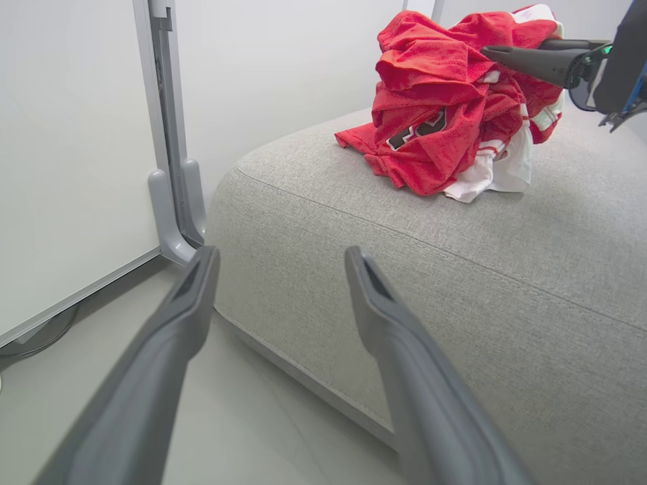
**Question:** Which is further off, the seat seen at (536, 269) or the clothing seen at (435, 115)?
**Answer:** The clothing is further.

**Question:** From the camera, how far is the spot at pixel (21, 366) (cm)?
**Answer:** Roughly 49 centimetres from the viewpoint.

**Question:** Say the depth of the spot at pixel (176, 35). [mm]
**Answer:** Around 524 millimetres.

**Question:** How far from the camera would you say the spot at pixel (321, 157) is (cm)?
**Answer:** It's roughly 40 centimetres from the lens.

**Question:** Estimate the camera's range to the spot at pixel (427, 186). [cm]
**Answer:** About 32 centimetres.

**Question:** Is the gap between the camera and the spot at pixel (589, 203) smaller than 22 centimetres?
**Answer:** No.

